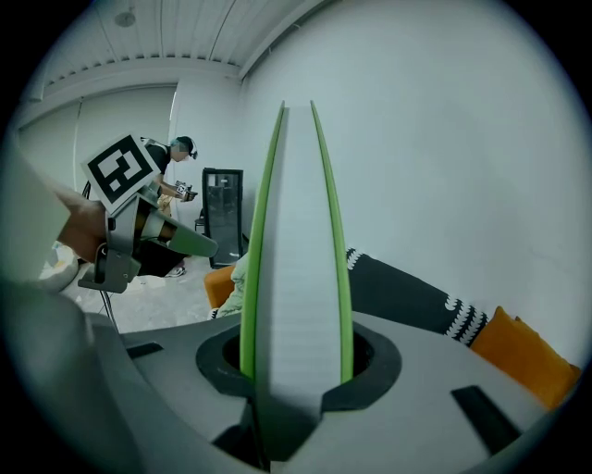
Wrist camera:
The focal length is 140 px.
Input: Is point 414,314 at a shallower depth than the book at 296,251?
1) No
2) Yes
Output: 1
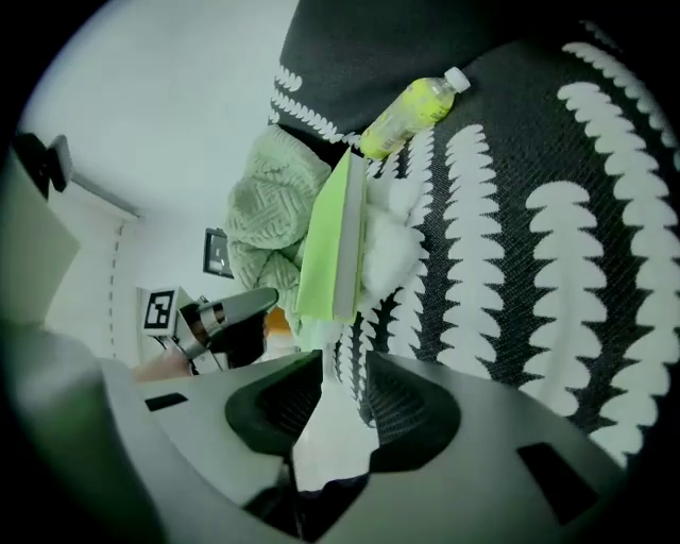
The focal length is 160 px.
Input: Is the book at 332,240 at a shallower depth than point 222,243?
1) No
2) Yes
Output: 2
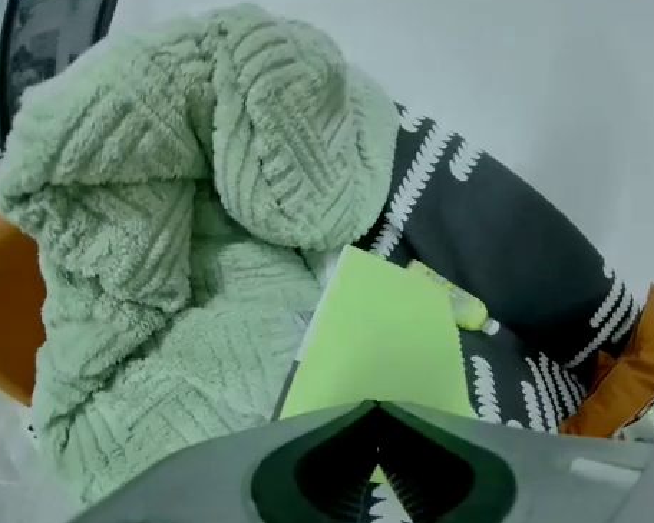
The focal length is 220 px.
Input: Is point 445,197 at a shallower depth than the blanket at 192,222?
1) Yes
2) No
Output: 2
